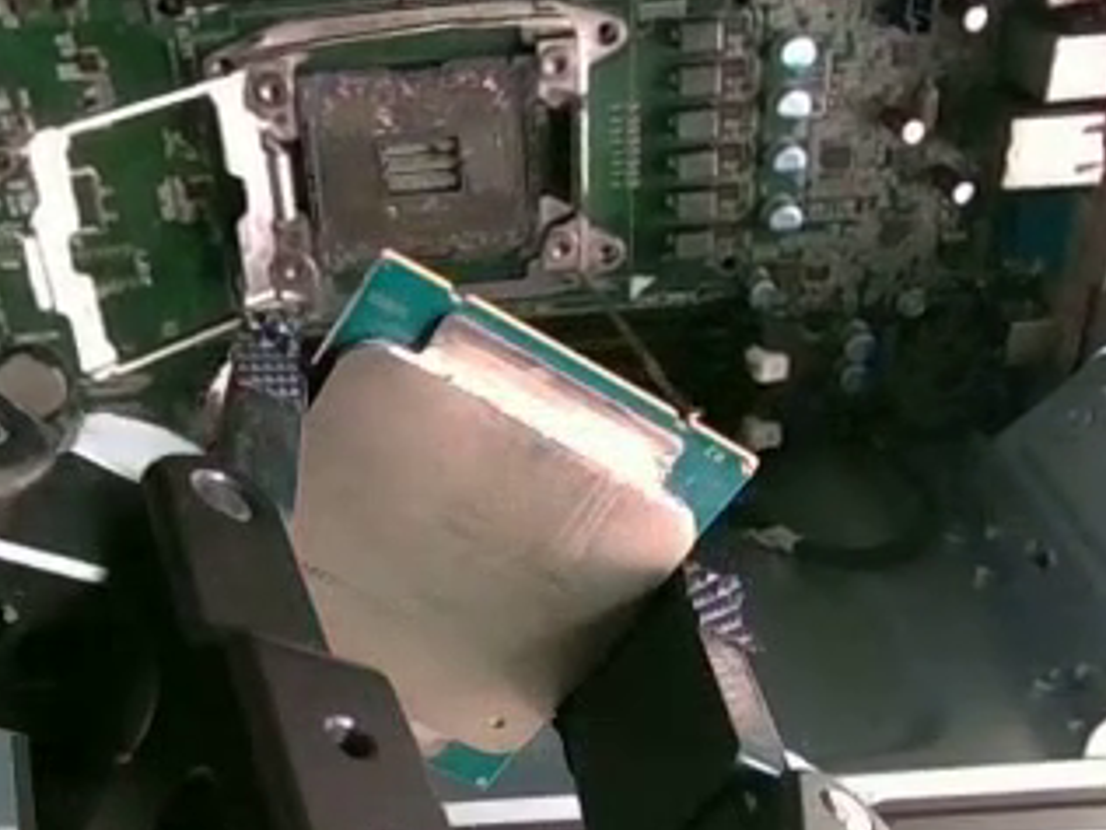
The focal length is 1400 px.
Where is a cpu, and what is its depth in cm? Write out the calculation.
Pixel: (523, 534)
Edge pixels: (301, 419), (621, 626)
Size in the image = √((621 − 301)² + (626 − 419)²) = 381 px
Actual size ≈ 3.9 cm
Distance from the camera = focal length × actual size ÷ size in the image = 1400 × 3.9 ÷ 381 = 14.3 cm
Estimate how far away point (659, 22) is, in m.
0.333
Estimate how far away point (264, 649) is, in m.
0.090
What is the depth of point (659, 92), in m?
0.342
